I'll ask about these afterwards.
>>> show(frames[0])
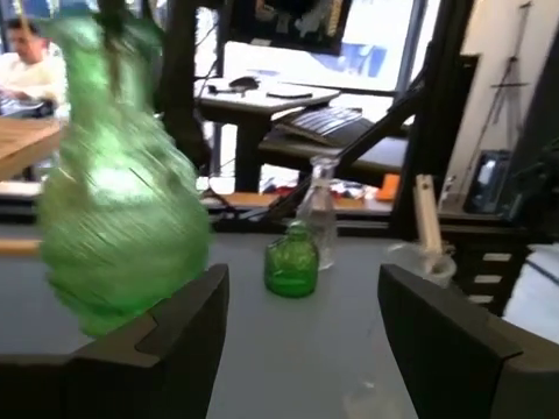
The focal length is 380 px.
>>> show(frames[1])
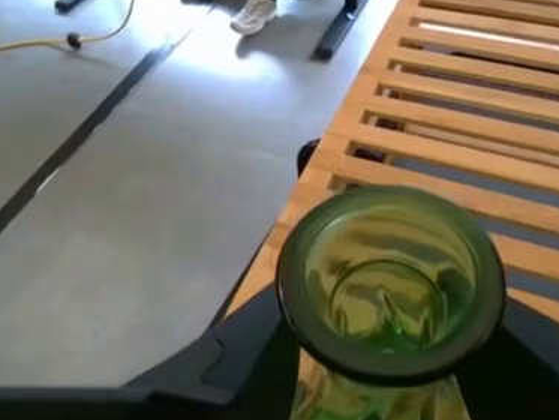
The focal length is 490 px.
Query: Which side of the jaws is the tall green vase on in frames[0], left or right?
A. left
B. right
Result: A
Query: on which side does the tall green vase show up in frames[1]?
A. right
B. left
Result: A
